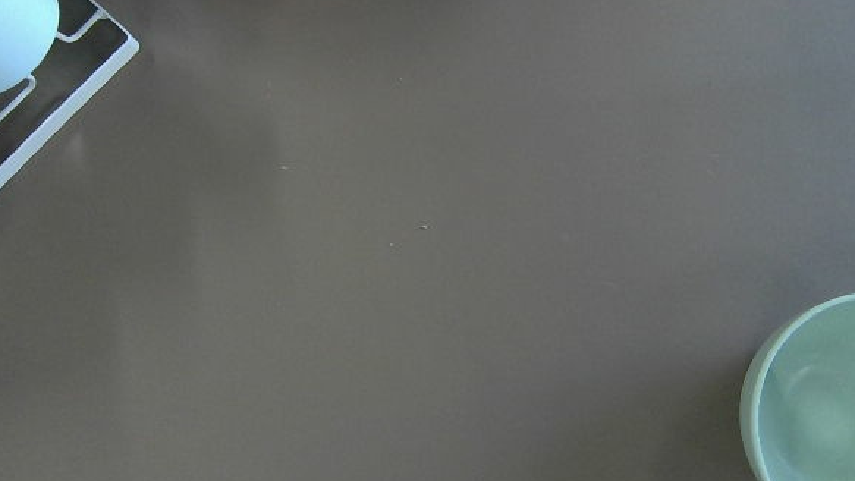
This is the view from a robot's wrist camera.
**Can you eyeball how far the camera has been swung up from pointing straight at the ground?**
7 deg.

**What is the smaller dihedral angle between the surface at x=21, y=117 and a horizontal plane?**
3 deg.

